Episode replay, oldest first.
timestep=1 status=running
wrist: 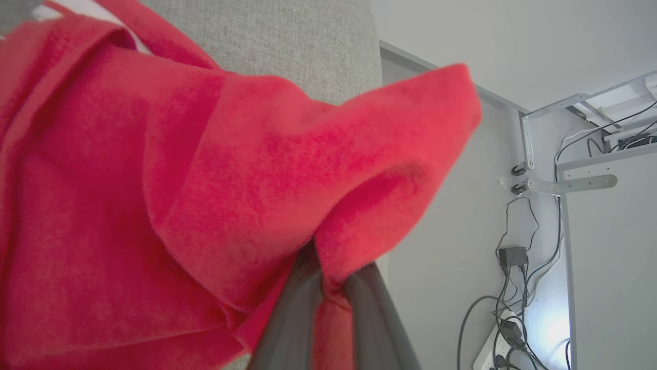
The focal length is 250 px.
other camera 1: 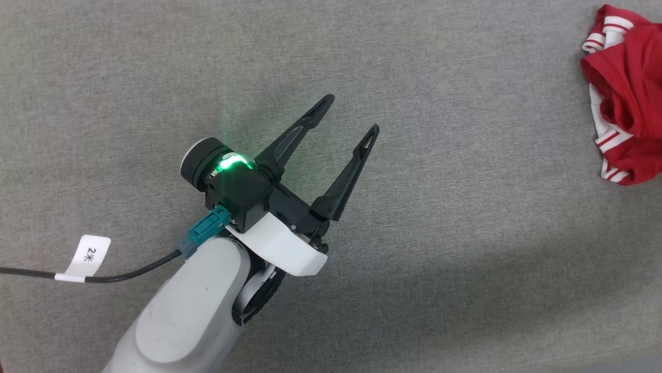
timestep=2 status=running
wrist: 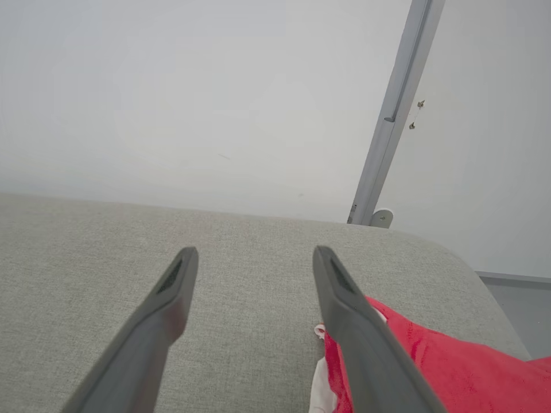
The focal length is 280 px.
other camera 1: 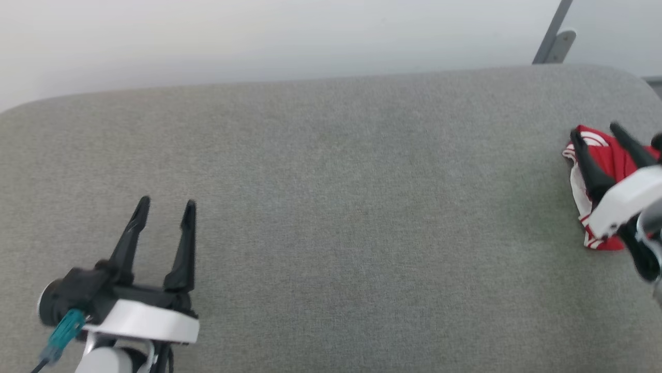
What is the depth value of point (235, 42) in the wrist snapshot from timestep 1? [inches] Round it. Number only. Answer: 8
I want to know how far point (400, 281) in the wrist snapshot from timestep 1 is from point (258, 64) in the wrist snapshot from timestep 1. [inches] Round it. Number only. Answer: 22
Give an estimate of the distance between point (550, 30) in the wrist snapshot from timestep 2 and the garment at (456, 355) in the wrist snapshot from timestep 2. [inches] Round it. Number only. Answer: 22
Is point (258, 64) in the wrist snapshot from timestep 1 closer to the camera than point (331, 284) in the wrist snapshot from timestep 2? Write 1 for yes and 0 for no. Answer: 0
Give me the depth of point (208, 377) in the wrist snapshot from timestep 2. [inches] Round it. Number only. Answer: 9
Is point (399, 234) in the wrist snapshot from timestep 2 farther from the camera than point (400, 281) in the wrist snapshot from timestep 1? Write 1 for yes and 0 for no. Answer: 0
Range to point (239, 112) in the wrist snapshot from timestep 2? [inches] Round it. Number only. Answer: 19
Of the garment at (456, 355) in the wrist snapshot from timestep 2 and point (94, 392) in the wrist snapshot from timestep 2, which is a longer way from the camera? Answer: garment at (456, 355) in the wrist snapshot from timestep 2
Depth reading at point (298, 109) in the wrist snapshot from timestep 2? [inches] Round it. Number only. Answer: 19
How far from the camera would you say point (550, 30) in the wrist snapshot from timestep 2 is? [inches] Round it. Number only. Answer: 18
